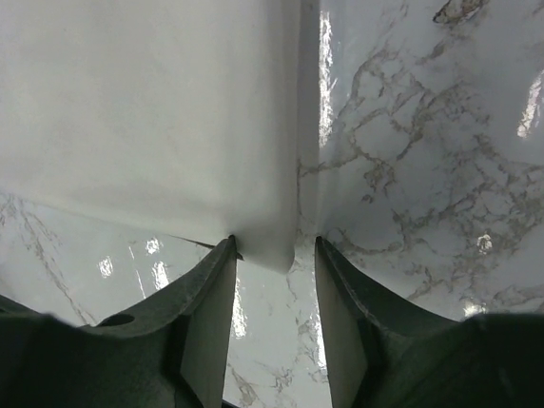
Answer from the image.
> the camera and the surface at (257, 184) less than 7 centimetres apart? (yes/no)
No.
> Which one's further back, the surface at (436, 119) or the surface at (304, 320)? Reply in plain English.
the surface at (304, 320)
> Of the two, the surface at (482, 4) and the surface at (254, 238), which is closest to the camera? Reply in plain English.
That's the surface at (482, 4).
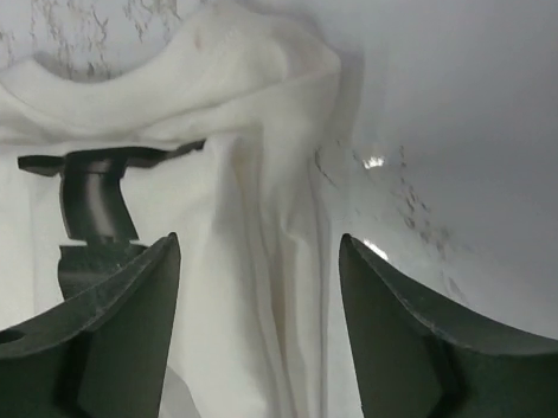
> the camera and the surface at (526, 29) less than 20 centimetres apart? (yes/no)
Yes.
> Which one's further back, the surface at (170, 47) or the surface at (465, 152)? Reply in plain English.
the surface at (170, 47)
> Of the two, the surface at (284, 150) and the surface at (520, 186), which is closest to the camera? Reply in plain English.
That's the surface at (520, 186).
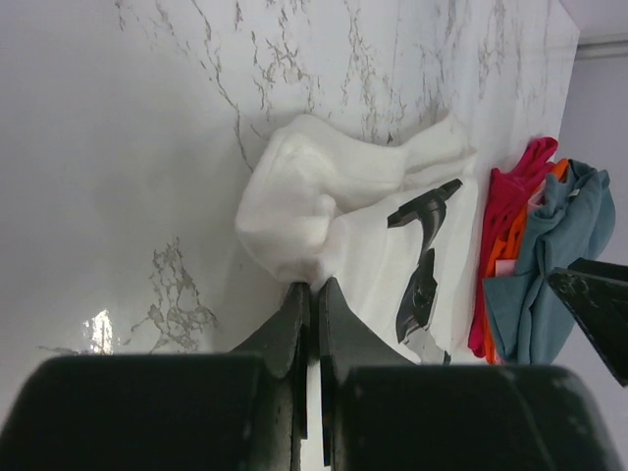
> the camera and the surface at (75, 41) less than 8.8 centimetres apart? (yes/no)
No.
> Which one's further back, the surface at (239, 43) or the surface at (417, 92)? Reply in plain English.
the surface at (417, 92)
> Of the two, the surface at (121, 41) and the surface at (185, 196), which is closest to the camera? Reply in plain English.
That's the surface at (121, 41).
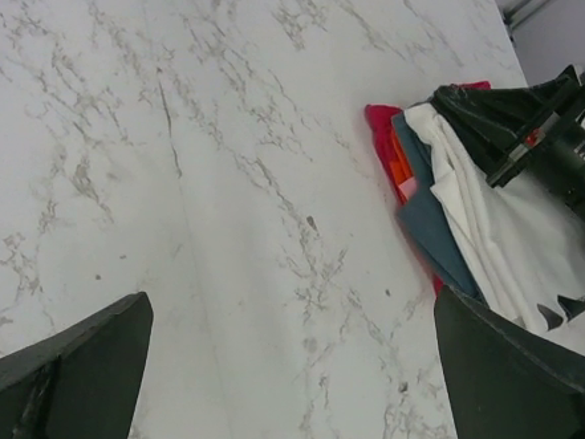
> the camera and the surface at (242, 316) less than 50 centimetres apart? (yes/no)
Yes.
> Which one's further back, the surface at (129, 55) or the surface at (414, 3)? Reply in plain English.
the surface at (414, 3)
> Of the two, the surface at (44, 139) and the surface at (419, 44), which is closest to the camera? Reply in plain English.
That's the surface at (44, 139).
